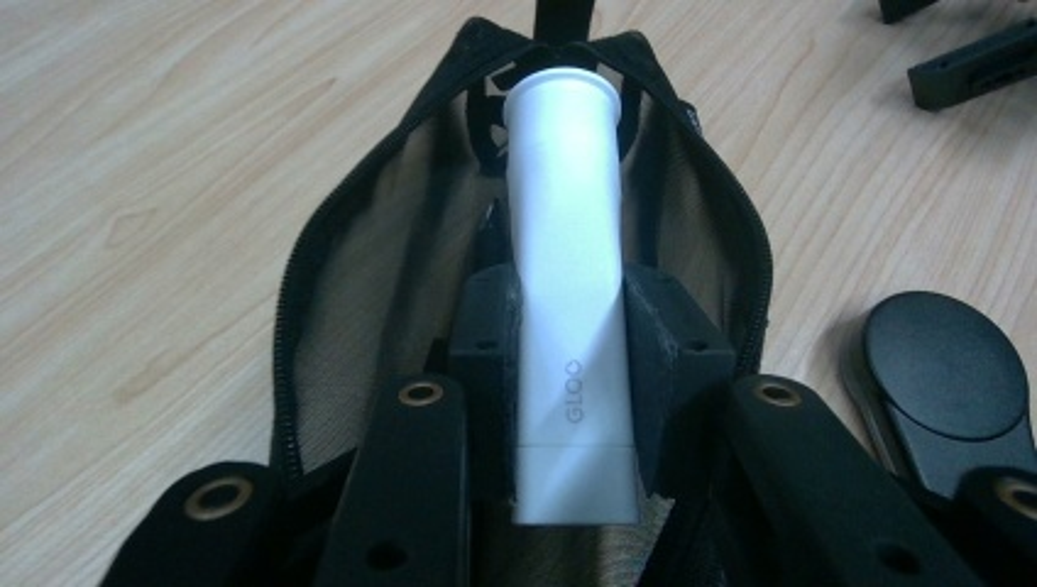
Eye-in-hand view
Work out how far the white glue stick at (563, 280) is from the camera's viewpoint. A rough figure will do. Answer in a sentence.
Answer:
The depth of the white glue stick at (563, 280) is 4in.
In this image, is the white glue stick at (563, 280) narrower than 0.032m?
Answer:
yes
